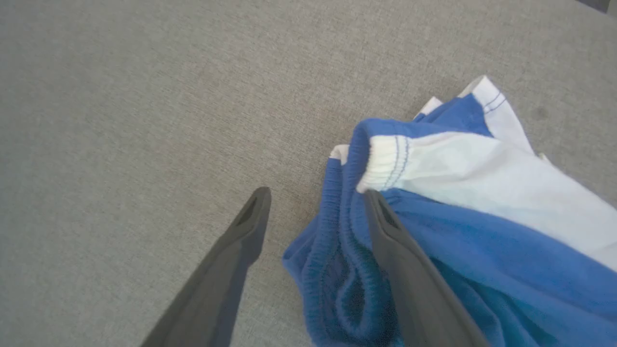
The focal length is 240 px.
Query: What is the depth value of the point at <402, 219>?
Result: The distance between the camera and the point at <402, 219> comes out to 11.0 cm.
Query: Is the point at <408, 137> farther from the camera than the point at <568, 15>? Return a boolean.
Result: false
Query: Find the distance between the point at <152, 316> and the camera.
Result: As far as I can tell, the point at <152, 316> is 15.0 cm from the camera.
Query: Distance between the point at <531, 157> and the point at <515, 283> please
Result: Going straight from the point at <531, 157> to the point at <515, 283> covers 5.6 cm.
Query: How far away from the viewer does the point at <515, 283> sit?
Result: Measured from the camera, the point at <515, 283> is 9.5 cm away.
